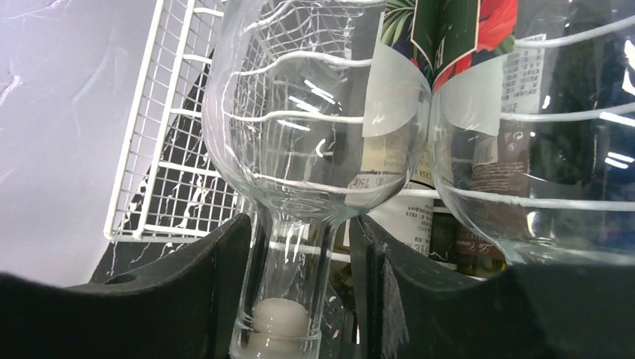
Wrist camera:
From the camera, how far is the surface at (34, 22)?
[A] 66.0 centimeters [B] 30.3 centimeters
B
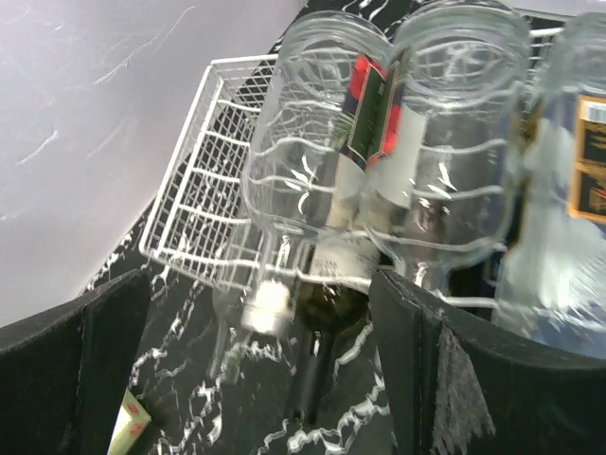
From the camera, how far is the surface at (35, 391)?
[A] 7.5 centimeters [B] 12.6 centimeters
A
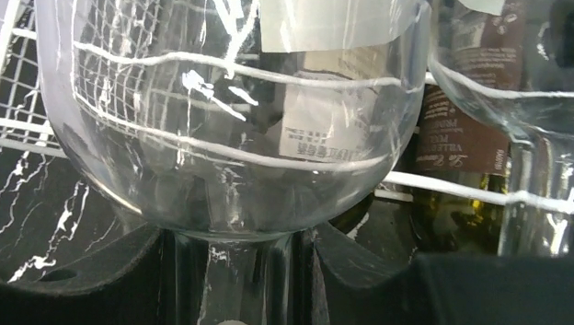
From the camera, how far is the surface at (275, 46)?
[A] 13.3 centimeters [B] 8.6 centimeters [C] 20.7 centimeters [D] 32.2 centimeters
B
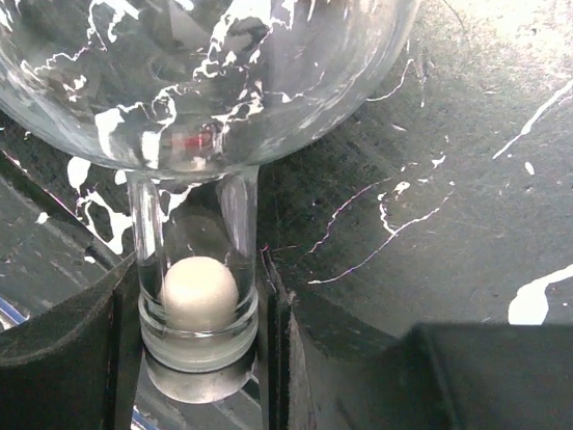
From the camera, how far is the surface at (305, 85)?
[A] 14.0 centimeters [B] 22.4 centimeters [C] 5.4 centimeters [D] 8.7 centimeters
D
